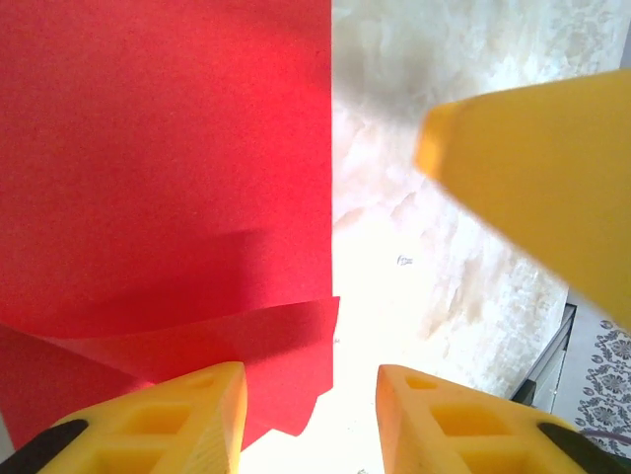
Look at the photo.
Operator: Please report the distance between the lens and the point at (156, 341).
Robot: approximately 94mm
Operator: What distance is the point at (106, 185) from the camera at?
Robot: approximately 80mm
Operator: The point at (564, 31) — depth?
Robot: approximately 269mm
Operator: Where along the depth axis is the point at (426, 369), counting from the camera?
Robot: approximately 225mm
